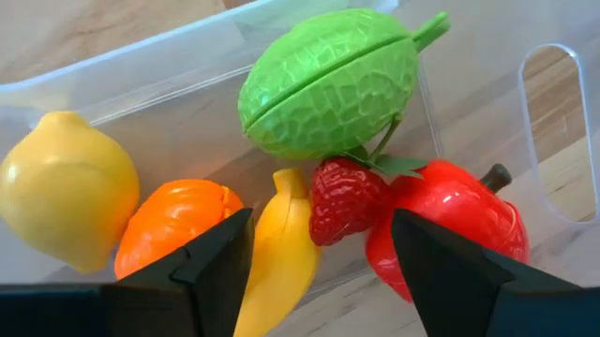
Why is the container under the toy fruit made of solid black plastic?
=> The container isn't black; it's made of clear, see-through plastic.
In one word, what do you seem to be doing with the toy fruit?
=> Grasping
How far apart are the fingertips and the lemon seen at x=65, y=187? I need it in mm. Return JSON.
=> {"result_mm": 94}
how far left or right do the fingers have to go to be in line with the green fruit seen at x=327, y=84
I need it in mm. Return JSON. Positive means right.
=> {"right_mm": -2}
how far forward must the claw go to be level with the strawberry seen at x=347, y=198
I need it in mm. Return JSON.
=> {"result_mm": 6}
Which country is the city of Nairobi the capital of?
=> Kenya
What's the approach distance from the fingertips to the banana seen at x=280, y=257? I need it in mm. Return JSON.
=> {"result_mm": 5}
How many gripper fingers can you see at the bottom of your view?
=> Two fingers
